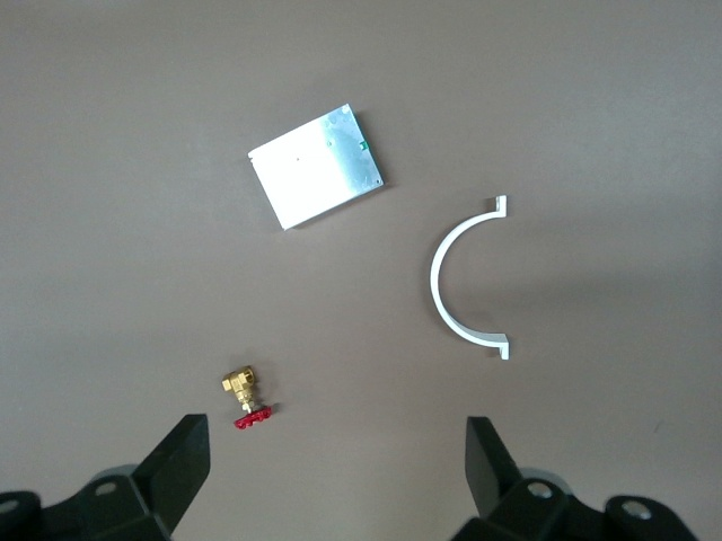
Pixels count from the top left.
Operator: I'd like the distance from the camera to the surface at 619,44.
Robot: 492 millimetres
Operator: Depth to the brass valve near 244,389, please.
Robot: 575 millimetres
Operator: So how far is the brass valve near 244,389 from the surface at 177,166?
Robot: 301 millimetres
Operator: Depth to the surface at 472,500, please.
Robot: 599 millimetres
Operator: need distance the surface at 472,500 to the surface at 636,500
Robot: 572 millimetres
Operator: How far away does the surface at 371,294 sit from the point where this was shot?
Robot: 562 millimetres
